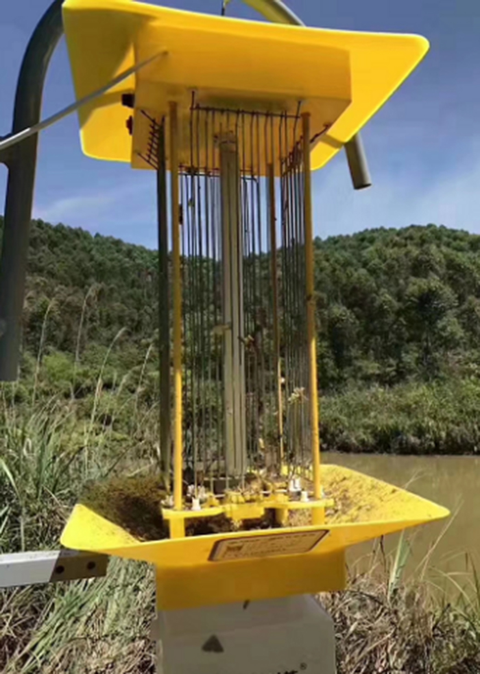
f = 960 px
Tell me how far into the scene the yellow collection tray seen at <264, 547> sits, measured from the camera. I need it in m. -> 0.811 metres.
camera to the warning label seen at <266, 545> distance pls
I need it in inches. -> 31.9 inches.
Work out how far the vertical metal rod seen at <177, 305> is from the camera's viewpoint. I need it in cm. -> 85.9 centimetres.
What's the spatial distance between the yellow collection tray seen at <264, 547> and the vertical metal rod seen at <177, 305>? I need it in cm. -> 22.5 centimetres.
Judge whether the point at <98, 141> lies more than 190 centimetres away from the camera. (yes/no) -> No.
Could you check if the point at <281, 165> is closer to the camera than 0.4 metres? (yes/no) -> No.
